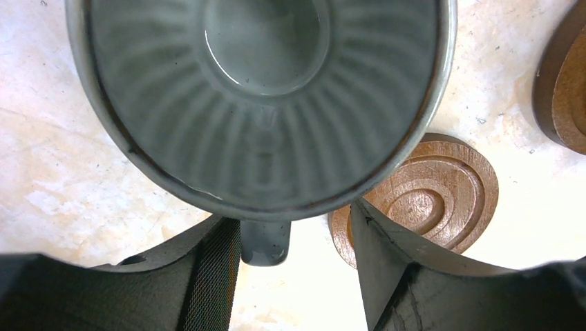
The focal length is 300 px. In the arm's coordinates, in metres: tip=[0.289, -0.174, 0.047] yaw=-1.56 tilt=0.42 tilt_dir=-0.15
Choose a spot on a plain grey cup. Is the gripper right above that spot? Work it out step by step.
Plain grey cup: at (265, 98)
Where the gripper would land: (293, 173)
Gap right in the image ≈ -0.013 m
Gap up in the image ≈ 0.055 m
Image right, in the arm's axes = (cos(yaw), sin(yaw)) = (cos(-1.56), sin(-1.56)) = (0.011, -1.000)
Image up, in the arm's axes = (-sin(yaw), cos(yaw)) = (1.000, 0.011)
Move = gap right × image right + gap up × image up = -0.013 × (0.011, -1.000) + 0.055 × (1.000, 0.011) = (0.055, 0.014) m
Target = tip + move = (0.289, -0.174) + (0.055, 0.014) = (0.344, -0.160) m
Length of the move = √(0.055² + 0.014²) = 0.057 m
Lined up (within 0.02 m)? 0.057 ≥ 0.02, so no
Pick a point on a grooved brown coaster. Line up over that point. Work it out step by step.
Grooved brown coaster: at (436, 196)
Where the gripper would land: (293, 173)
Gap right in the image ≈ 0.090 m
Gap up in the image ≈ -0.018 m
Image right, in the arm's axes = (cos(yaw), sin(yaw)) = (cos(-1.56), sin(-1.56)) = (0.011, -1.000)
Image up, in the arm's axes = (-sin(yaw), cos(yaw)) = (1.000, 0.011)
Move = gap right × image right + gap up × image up = 0.090 × (0.011, -1.000) + (-0.018) × (1.000, 0.011) = (-0.017, -0.090) m
Target = tip + move = (0.289, -0.174) + (-0.017, -0.090) = (0.272, -0.264) m
Length of the move = √((-0.017)² + (-0.090)²) = 0.092 m
Lined up already (within 0.02 m)? 0.092 ≥ 0.02, so no
